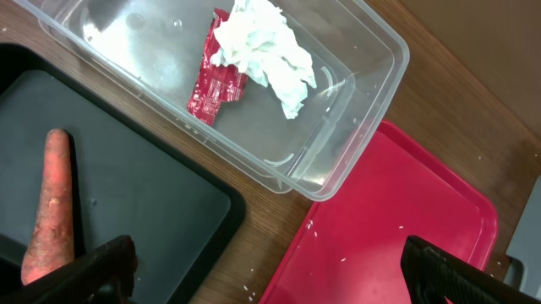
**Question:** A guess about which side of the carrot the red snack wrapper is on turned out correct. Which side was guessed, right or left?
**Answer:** right

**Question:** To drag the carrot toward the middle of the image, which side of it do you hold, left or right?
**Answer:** right

